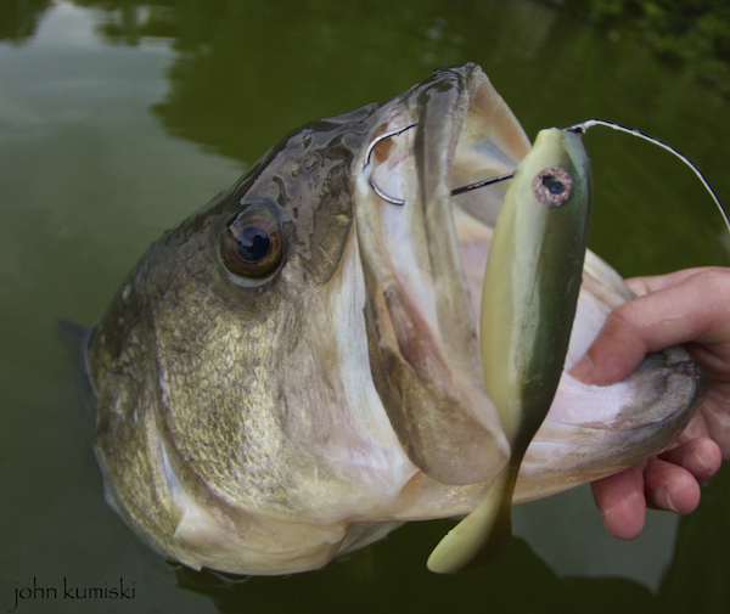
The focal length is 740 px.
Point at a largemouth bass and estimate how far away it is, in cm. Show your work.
Pixel: (344, 347)
Opposite edges: (96, 454), (593, 254)
Span in the image = √((593 − 96)² + (454 − 254)²) = 536 px
Physical span ≈ 16.9 cm
Distance from the camera = focal length × physical span ÷ span in the image = 740 × 16.9 ÷ 536 = 23.3 cm
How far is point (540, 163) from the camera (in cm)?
18.2
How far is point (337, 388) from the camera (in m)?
0.223
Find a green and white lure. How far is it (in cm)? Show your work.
Pixel: (531, 316)
Opposite edges: (465, 568), (582, 123)
Span in the image = √((582 − 465)² + (568 − 123)²) = 460 px
Physical span ≈ 11.4 cm
Distance from the camera = focal length × physical span ÷ span in the image = 740 × 11.4 ÷ 460 = 18.3 cm
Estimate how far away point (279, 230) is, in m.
0.236
